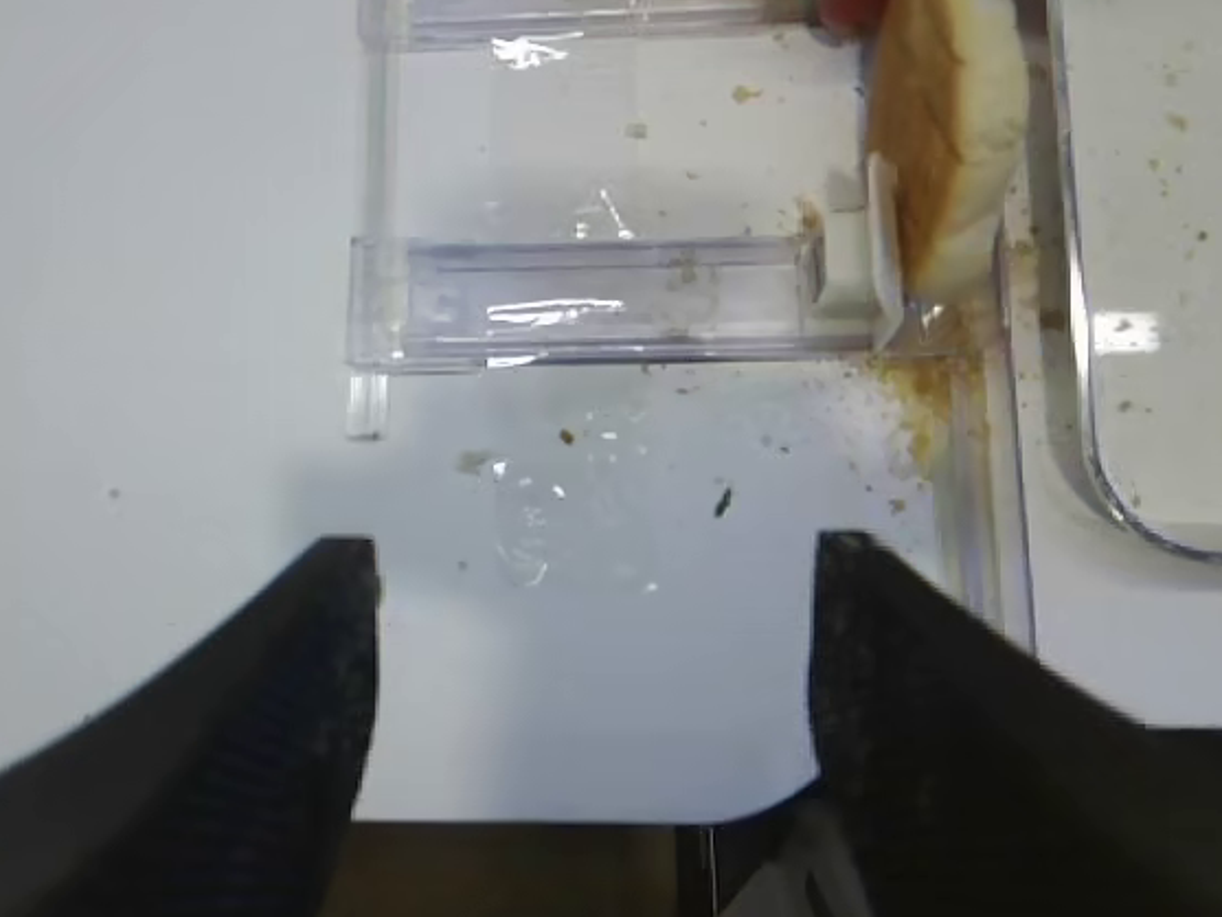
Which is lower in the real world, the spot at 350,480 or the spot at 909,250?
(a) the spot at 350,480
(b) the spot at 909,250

a

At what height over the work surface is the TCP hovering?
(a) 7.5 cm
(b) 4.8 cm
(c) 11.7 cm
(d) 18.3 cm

d

